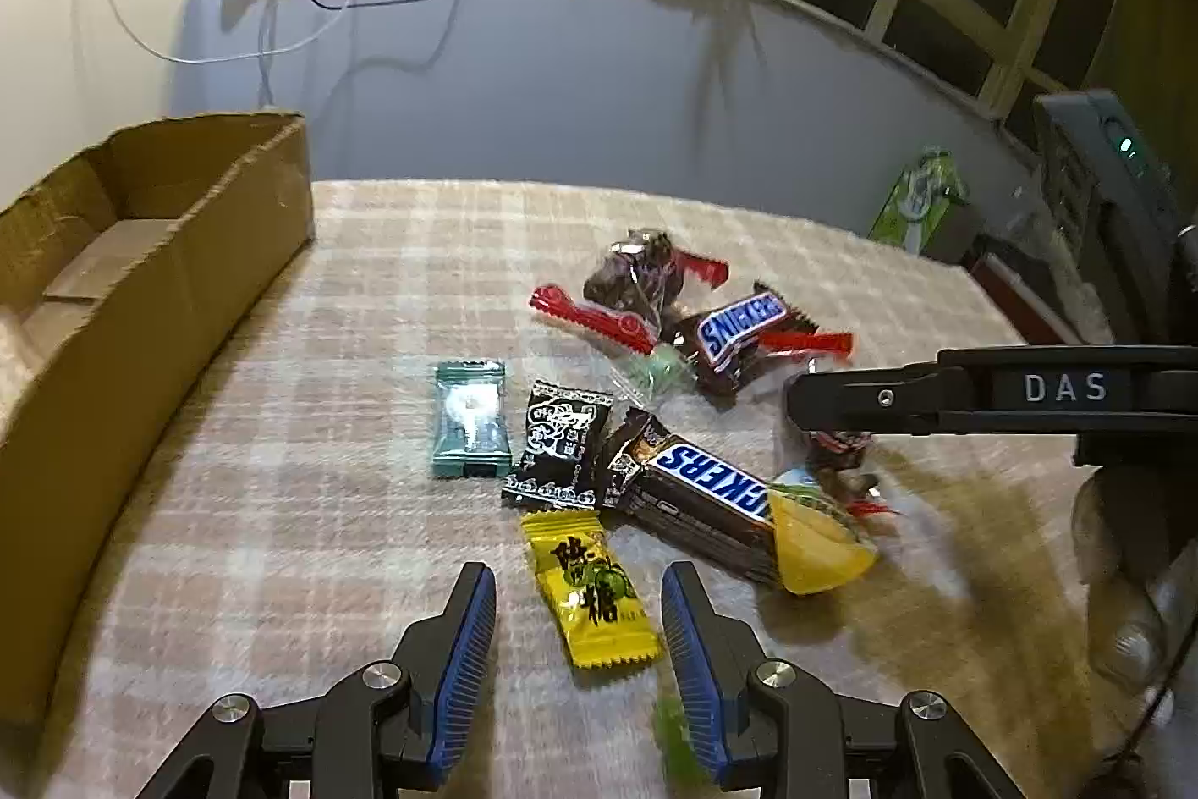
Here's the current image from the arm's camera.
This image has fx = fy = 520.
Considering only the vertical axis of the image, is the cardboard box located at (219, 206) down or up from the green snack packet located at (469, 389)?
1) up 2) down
1)
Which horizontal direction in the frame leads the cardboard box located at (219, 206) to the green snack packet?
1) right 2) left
1)
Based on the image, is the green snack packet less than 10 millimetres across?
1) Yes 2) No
2)
